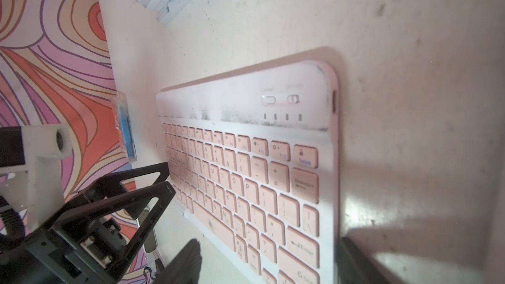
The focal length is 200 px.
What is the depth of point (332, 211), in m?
0.096
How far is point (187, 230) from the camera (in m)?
0.284
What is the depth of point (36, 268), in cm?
17.1
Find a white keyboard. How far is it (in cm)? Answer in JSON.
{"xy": [250, 127], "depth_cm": 12.8}
